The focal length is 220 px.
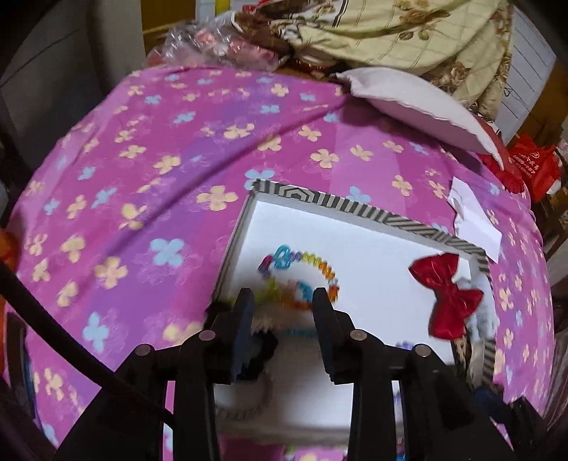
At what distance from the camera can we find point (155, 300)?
17.8 cm

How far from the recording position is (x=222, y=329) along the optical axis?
7.4cm

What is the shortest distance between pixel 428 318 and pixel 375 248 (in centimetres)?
10.8

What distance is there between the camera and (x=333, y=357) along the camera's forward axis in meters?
0.070

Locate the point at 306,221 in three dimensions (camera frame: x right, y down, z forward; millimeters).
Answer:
(24, -18, 236)

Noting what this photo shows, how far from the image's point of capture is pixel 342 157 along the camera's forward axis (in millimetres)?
303

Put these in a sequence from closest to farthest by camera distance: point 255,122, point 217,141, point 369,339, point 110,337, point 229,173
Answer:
point 369,339 < point 110,337 < point 229,173 < point 217,141 < point 255,122

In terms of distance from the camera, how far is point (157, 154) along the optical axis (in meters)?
0.268

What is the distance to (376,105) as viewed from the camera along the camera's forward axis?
330 millimetres

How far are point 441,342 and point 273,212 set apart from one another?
253 mm

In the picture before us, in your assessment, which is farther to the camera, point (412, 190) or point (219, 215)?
point (412, 190)

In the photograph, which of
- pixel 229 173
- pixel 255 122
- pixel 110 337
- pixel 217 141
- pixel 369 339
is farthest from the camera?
pixel 255 122

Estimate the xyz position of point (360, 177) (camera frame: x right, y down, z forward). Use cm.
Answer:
(10.8, -8.7, 28.9)

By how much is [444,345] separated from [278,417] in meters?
0.202

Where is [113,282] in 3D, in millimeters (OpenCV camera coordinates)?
(-181, 47, 176)

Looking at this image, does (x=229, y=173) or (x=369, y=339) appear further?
(x=229, y=173)

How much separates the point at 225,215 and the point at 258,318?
116 mm

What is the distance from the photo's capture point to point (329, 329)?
8.2 centimetres

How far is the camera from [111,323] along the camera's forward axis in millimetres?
157

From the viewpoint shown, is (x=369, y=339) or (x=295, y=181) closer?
(x=369, y=339)

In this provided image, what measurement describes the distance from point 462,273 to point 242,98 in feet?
1.592

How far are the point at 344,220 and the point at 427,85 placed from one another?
0.393 metres

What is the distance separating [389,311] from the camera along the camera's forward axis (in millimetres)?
200
